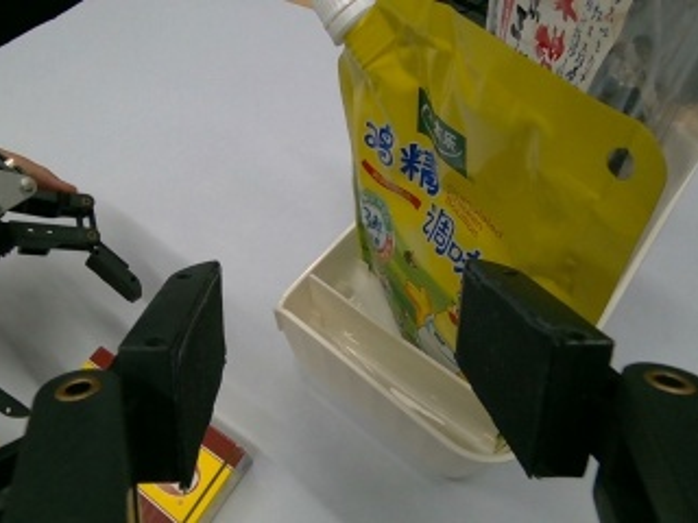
Looking through the camera, point x=81, y=160 is about 421 mm away.
The distance from point x=286, y=160 to point x=262, y=195 is 44 mm.
From point x=306, y=125 to point x=138, y=195 it is 165 mm.
As far as I can tell, point x=262, y=195 is 394 mm from the camera.
The depth of point x=286, y=160 is 417 mm.
Between point x=193, y=432 and point x=138, y=195, the lens is nearest to point x=193, y=432.
The range from the camera to point x=265, y=317 is 328 mm.
The z-distance from the camera to point x=306, y=125 is 442 mm.
